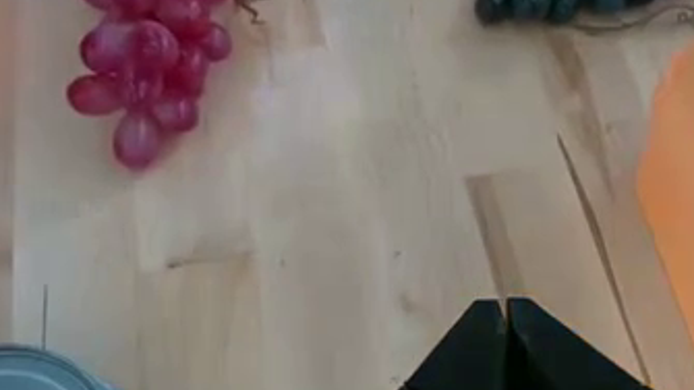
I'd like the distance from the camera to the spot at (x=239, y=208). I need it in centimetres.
27.9 cm
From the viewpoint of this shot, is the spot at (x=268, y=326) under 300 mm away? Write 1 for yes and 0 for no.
1
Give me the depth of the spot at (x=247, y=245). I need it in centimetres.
27.2 cm
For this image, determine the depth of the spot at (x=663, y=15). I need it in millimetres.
304 mm
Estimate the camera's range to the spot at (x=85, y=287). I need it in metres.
0.270 m
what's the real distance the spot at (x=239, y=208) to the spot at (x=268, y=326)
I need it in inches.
2.0 in
